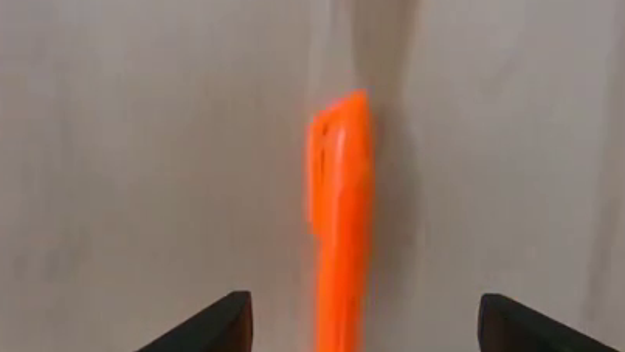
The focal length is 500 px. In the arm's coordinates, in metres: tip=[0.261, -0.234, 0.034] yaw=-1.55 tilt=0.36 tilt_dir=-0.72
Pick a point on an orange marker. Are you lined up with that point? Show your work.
Orange marker: pixel (338, 256)
Where the gripper would land: (350, 301)
Error right in the image ≈ -0.004 m
Error up in the image ≈ 0.012 m
Image right, in the arm's axes = (cos(yaw), sin(yaw)) = (cos(-1.55), sin(-1.55)) = (0.021, -1.000)
Image up, in the arm's axes = (-sin(yaw), cos(yaw)) = (1.000, 0.021)
Move = error right × image right + error up × image up = -0.004 × (0.021, -1.000) + 0.012 × (1.000, 0.021) = (0.012, 0.004) m
Goal = tip + move = (0.261, -0.234) + (0.012, 0.004) = (0.273, -0.230) m
Length of the move = √(0.012² + 0.004²) = 0.013 m
Lined up (within 0.02 m)? 0.013 < 0.02, so yes
